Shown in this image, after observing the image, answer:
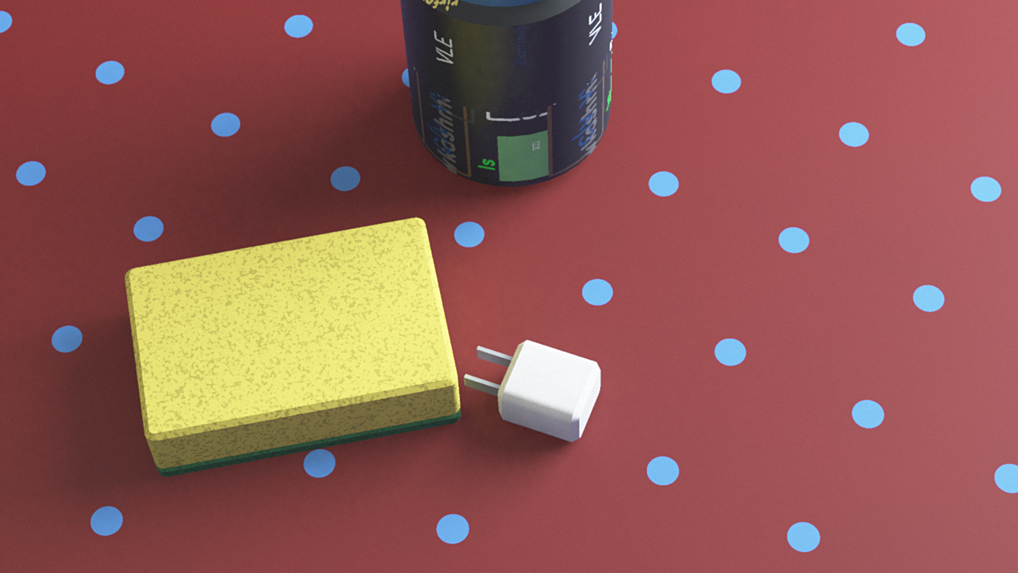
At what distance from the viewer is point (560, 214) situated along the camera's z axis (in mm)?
878

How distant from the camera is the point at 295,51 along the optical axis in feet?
3.029

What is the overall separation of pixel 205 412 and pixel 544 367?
0.405 ft

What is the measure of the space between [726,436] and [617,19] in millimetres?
197

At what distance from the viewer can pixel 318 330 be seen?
81.7cm

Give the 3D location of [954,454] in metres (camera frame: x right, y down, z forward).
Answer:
(0.162, 0.061, 0.820)

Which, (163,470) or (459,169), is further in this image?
(459,169)

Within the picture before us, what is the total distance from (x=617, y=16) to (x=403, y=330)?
189mm

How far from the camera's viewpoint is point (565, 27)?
802mm

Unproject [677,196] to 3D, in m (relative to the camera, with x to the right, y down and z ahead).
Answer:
(0.066, -0.035, 0.881)

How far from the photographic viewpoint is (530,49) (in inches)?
31.69

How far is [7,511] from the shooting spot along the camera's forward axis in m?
0.818

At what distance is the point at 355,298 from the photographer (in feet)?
2.703

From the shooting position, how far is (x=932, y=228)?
2.855 feet

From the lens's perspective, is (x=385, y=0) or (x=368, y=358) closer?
(x=368, y=358)

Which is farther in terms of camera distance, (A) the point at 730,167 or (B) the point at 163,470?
(A) the point at 730,167

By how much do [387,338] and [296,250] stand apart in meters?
0.052
